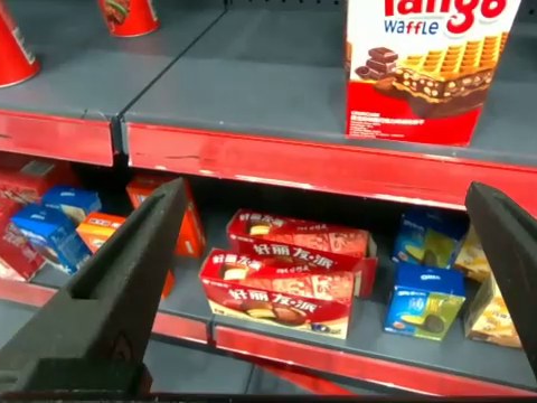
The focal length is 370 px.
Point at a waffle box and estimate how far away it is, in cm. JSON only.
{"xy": [427, 43], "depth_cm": 23.5}
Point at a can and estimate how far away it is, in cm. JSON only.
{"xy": [123, 16], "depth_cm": 43.0}
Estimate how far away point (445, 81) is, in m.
0.253
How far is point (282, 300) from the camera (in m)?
0.559
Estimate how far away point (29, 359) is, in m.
0.064
